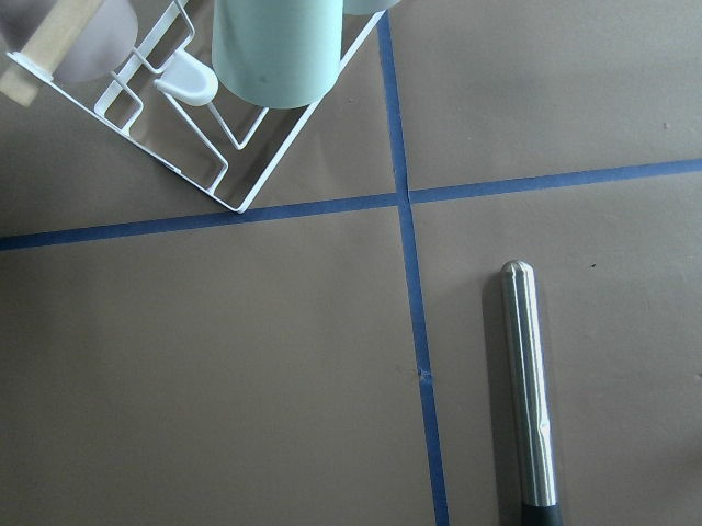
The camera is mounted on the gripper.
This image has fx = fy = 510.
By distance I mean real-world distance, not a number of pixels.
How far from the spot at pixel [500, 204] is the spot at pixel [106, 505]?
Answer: 36.6 cm
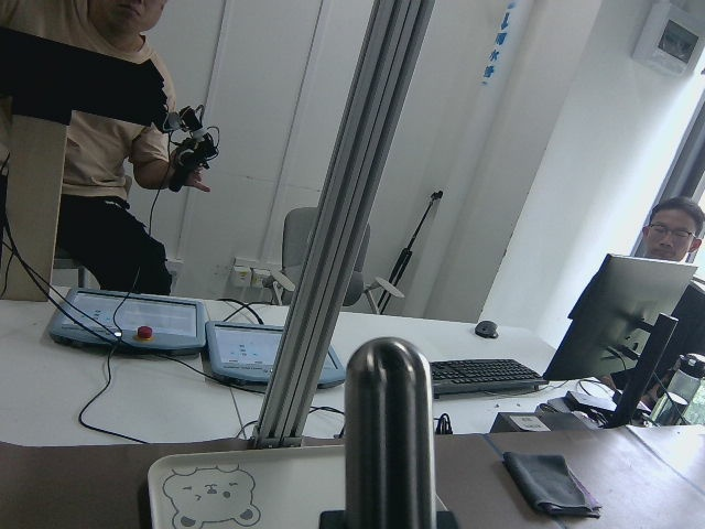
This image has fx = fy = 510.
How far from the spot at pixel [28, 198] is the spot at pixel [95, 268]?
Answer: 39.5 cm
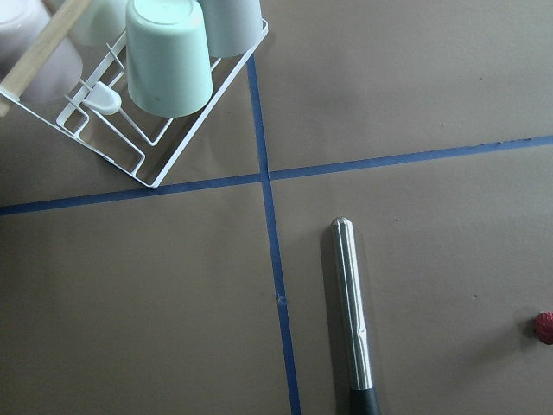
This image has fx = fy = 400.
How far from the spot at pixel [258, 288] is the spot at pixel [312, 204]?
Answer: 10.7 cm
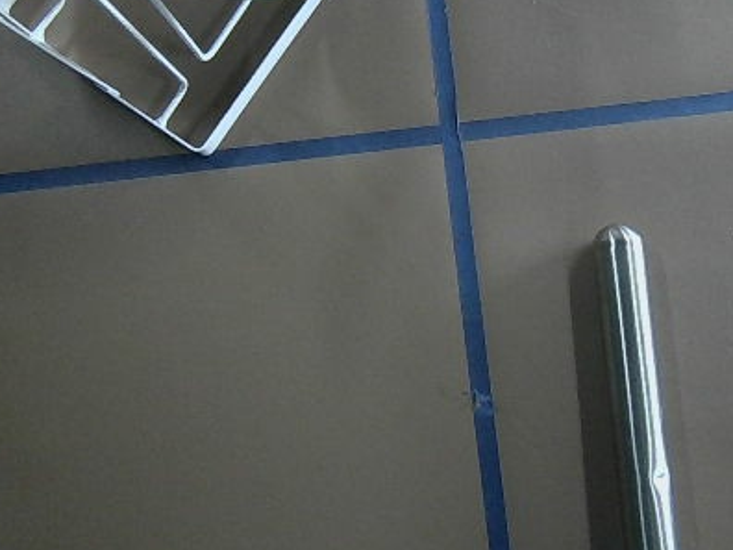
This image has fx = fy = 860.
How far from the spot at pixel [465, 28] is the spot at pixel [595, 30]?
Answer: 6.6 cm
